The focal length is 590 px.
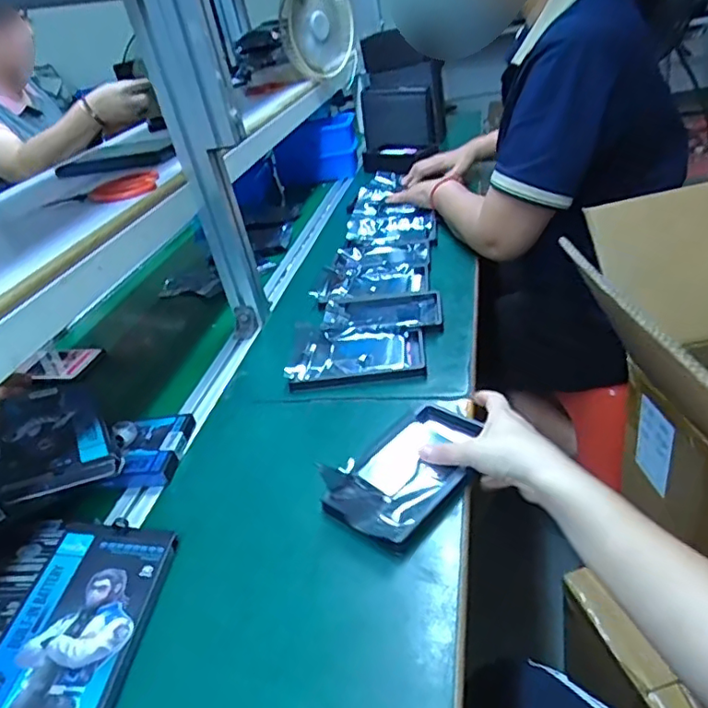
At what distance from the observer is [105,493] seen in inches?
23.44

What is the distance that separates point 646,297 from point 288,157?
0.890m

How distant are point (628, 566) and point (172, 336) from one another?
1.286 m

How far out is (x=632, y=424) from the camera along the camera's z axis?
659 mm

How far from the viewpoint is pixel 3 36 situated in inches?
62.05

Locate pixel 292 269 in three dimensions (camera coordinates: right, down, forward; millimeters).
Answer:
(-104, -144, 1001)

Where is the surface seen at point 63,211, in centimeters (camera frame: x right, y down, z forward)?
(-33.4, -16.3, 67.5)

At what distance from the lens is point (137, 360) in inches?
60.60

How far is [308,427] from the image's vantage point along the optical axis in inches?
24.70

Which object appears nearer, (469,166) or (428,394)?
(428,394)

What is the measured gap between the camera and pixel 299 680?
399 mm

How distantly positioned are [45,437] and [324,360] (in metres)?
0.311

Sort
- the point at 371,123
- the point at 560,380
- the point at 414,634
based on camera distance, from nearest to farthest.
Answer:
the point at 414,634 < the point at 560,380 < the point at 371,123

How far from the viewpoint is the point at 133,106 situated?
48.53 inches

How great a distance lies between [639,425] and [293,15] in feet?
3.586

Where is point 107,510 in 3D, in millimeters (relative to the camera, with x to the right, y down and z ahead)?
(-243, 154, 581)

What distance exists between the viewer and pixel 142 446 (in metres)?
0.624

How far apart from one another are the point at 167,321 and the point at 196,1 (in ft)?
3.105

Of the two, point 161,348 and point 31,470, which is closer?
point 31,470

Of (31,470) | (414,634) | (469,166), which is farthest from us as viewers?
(469,166)

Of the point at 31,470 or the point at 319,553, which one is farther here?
the point at 31,470

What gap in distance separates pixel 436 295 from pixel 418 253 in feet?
0.500

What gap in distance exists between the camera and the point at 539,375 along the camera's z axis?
103.8 centimetres
